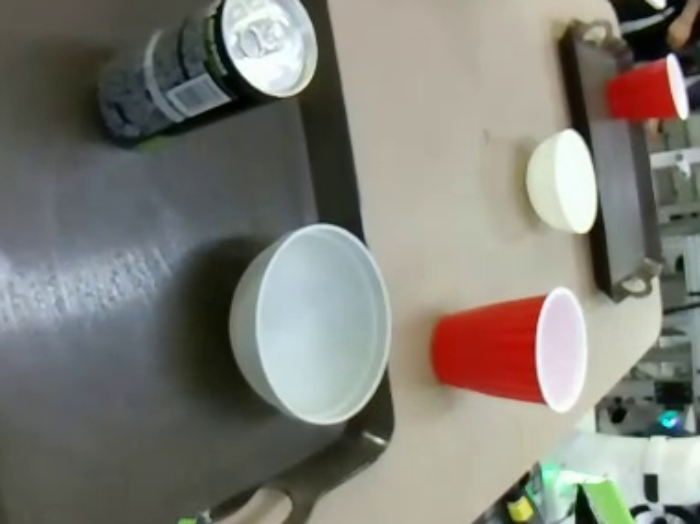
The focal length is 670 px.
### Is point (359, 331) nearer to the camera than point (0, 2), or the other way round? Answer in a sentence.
Point (0, 2) and point (359, 331) differ in depth, and the closer of them is point (0, 2).

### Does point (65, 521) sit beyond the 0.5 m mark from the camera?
No

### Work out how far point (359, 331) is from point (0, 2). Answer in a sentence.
The direct distance between point (359, 331) and point (0, 2) works out to 0.295 m.

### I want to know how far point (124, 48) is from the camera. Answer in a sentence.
The photo places point (124, 48) at a depth of 0.353 m.

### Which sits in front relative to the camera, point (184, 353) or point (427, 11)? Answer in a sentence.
Comparing point (184, 353) with point (427, 11), the nearer to the camera is point (184, 353).

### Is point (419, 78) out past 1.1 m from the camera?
No

